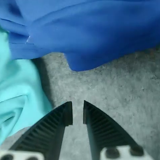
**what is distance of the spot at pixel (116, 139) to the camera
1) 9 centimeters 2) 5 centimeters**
1)

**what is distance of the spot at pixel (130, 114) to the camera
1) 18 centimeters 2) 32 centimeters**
1)

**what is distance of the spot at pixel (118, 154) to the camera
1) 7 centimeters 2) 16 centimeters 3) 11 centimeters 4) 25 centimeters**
1)

